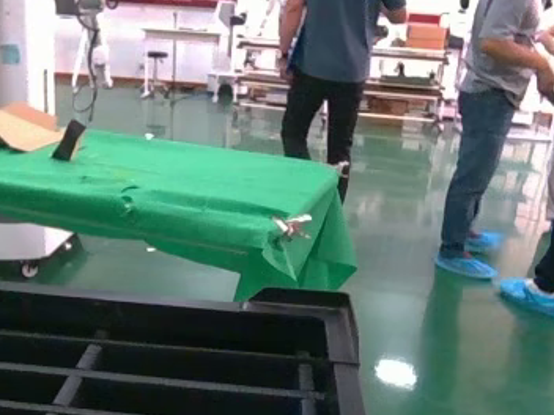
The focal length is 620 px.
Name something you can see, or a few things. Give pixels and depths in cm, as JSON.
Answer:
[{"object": "green-covered table", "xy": [95, 189], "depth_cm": 117.7}, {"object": "container", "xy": [125, 390], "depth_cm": 33.0}]

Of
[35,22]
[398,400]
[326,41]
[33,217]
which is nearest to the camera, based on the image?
[33,217]

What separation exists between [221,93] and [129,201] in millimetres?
6177

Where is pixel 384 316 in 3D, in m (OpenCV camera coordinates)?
(0.414, 0.425, 2.402)

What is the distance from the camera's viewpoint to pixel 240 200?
1170mm

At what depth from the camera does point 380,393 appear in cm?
190.0

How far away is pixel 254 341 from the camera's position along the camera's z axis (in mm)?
378

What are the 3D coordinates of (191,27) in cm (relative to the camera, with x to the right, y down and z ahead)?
(-101.3, -210.9, 725.8)

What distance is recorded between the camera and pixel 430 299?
2.584 metres

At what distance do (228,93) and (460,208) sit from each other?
473.7cm

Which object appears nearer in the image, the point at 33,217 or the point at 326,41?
the point at 33,217

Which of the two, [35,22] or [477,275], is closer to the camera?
[35,22]

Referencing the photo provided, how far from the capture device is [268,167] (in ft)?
4.812

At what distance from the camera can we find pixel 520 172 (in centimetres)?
501.3

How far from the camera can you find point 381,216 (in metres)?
3.616

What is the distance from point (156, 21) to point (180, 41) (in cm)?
44.1

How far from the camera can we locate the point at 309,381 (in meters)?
0.340

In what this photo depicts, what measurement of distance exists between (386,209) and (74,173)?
271.9 cm
